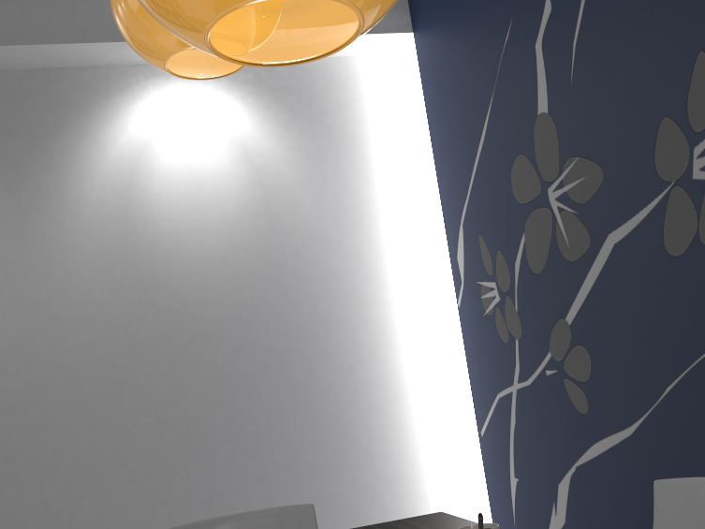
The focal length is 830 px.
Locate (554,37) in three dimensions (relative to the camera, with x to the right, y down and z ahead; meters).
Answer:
(0.81, -0.91, 3.35)

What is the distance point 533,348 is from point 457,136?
1275mm

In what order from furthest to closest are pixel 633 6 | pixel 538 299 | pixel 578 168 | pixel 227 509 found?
pixel 227 509
pixel 538 299
pixel 578 168
pixel 633 6

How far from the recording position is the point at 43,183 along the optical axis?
181 inches

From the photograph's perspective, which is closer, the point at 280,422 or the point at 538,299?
the point at 538,299

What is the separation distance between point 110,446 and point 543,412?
7.49ft

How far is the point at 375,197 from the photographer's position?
16.5 feet

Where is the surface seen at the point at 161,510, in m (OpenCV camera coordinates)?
(-1.02, 1.32, 4.42)

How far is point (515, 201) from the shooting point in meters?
3.84

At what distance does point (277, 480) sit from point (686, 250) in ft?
8.95

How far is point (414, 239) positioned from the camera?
198 inches

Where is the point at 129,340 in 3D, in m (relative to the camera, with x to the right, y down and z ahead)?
(-1.22, 0.42, 4.55)

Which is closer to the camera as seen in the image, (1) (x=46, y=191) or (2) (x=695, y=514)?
(2) (x=695, y=514)

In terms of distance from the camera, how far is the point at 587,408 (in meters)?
3.38

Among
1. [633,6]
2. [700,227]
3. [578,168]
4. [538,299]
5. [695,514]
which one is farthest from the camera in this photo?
[538,299]

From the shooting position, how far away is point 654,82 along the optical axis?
2.75m

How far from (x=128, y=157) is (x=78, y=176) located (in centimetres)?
30

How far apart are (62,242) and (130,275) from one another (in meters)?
0.40

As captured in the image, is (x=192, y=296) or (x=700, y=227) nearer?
(x=700, y=227)

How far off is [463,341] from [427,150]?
49.6 inches

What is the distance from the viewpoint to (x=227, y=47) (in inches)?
40.5

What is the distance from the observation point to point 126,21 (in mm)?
1665

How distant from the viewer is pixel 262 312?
4.74 metres
